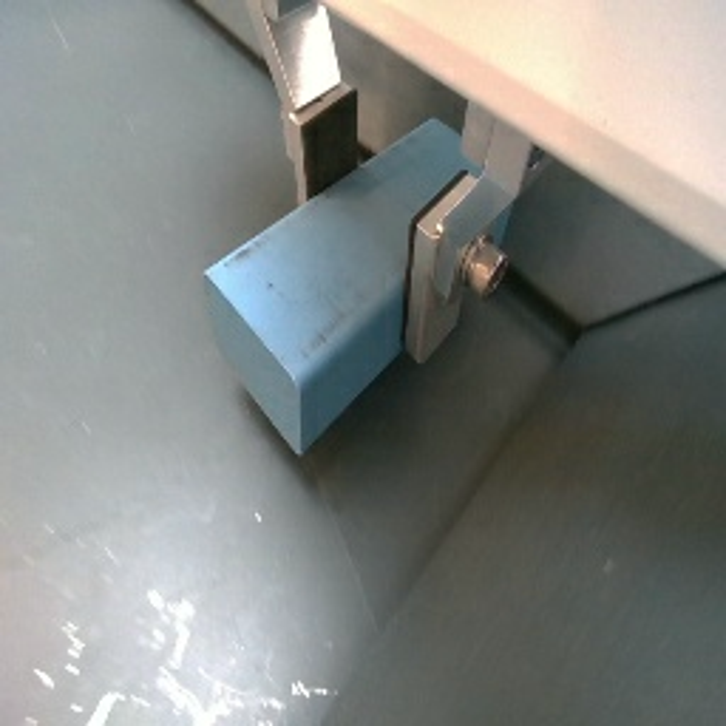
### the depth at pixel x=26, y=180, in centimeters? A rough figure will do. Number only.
19

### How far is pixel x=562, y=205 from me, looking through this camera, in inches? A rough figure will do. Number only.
7

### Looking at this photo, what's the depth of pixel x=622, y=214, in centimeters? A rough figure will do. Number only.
16

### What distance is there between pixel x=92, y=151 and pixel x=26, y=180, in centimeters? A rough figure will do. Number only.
3

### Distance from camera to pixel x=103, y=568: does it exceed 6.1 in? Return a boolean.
False

